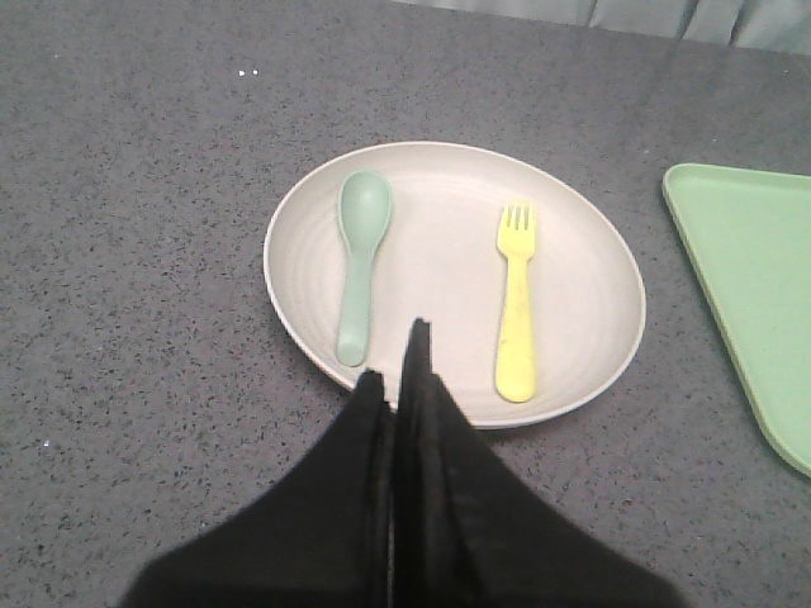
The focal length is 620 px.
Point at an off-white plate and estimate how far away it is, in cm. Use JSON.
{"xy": [440, 271], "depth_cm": 40.1}
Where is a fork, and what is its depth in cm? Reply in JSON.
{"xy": [516, 227], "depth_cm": 42.4}
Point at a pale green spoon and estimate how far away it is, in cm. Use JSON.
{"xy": [364, 202], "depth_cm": 41.0}
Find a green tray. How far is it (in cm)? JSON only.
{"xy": [741, 218], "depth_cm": 47.2}
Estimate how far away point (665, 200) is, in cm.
47.3
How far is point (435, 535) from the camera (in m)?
0.075
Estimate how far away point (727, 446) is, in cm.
33.8
